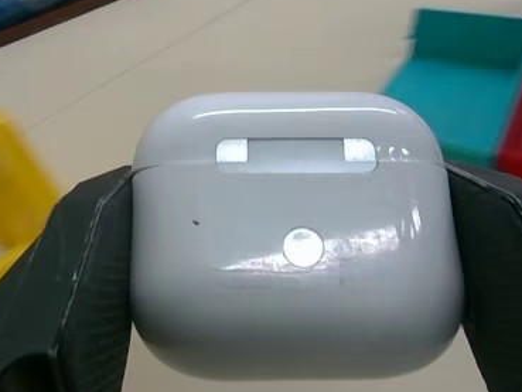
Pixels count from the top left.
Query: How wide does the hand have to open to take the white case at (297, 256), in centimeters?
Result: Best guess: 4.9 centimeters.
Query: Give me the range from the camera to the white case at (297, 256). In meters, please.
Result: It's about 0.080 meters away.
